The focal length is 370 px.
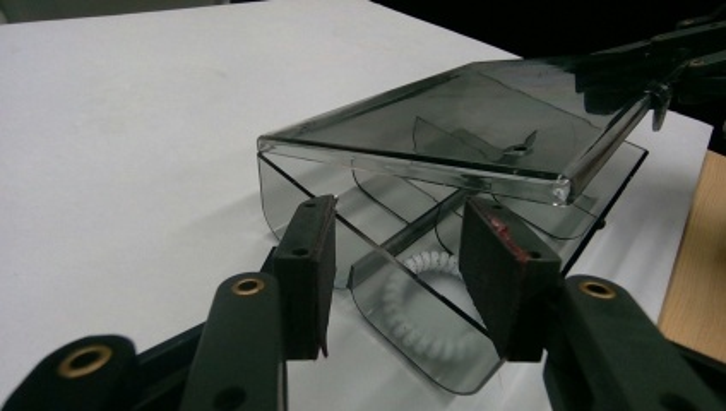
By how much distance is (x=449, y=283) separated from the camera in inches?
6.94

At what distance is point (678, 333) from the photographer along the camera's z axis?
0.628 feet

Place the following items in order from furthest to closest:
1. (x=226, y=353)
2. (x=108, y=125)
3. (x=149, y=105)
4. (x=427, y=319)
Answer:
(x=149, y=105)
(x=108, y=125)
(x=427, y=319)
(x=226, y=353)

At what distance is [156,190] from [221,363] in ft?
0.575

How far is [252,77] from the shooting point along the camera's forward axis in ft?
1.022

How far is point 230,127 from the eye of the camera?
0.253 meters

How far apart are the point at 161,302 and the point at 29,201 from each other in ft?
0.313

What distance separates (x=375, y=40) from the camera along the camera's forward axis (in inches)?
16.75

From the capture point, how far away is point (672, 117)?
383 mm

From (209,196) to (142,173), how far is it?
4.2 cm

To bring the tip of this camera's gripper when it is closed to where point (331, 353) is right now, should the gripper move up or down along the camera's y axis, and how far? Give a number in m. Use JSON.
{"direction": "down", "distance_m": 0.050}

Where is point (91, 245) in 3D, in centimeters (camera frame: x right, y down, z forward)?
(-12.3, 1.8, 16.7)

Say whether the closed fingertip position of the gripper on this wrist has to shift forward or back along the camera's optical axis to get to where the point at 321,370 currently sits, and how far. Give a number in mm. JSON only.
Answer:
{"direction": "forward", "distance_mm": 26}

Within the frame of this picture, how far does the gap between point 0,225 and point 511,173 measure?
217mm

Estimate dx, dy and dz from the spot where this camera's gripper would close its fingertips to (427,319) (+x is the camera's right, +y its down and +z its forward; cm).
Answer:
(1.2, 3.0, 1.1)

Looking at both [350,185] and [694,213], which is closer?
[350,185]

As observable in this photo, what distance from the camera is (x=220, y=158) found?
0.742 feet

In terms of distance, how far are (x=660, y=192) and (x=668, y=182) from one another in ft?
0.076

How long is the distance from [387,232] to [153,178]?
132 mm

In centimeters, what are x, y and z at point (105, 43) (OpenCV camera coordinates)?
(-22.4, -14.1, 32.0)

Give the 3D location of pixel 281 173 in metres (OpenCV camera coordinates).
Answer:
(-0.033, -0.013, 0.151)

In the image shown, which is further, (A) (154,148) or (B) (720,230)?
(B) (720,230)

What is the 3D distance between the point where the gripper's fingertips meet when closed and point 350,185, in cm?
10.9

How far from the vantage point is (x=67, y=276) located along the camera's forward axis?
0.154 metres

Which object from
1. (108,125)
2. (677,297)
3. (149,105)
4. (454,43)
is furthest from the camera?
(454,43)

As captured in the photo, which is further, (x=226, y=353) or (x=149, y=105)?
(x=149, y=105)

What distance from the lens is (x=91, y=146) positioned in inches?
8.58
